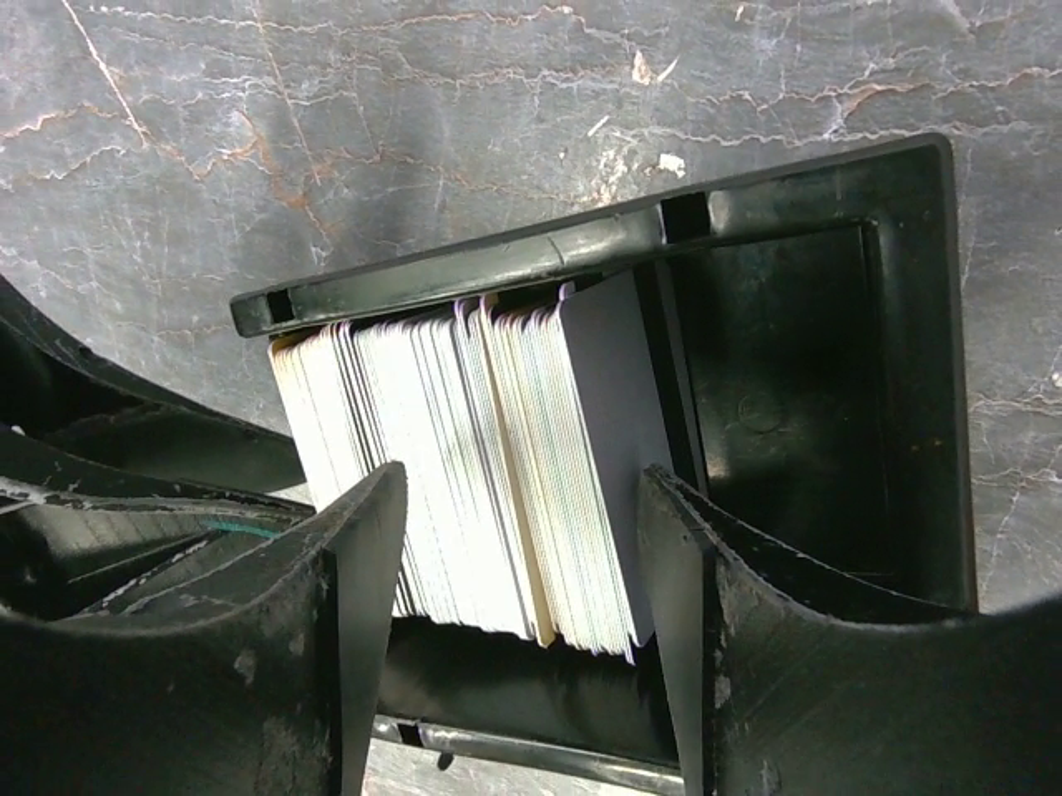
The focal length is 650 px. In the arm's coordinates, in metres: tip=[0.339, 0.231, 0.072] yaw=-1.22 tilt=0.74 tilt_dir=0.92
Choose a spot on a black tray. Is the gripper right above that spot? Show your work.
Black tray: at (798, 286)
Where the gripper would land: (523, 473)
Error right in the image ≈ 0.052 m
Error up in the image ≈ 0.041 m
Image right, in the arm's axes = (cos(yaw), sin(yaw)) = (cos(-1.22), sin(-1.22)) = (0.344, -0.939)
Image up, in the arm's axes = (-sin(yaw), cos(yaw)) = (0.939, 0.344)
Move = error right · image right + error up · image up = 0.052 · (0.344, -0.939) + 0.041 · (0.939, 0.344) = (0.056, -0.035) m
Target = tip + move = (0.339, 0.231) + (0.056, -0.035) = (0.395, 0.196) m
Distance to move = √(0.056² + (-0.035)²) = 0.066 m
Lined up (within 0.02 m)? 0.066 ≥ 0.02, so no
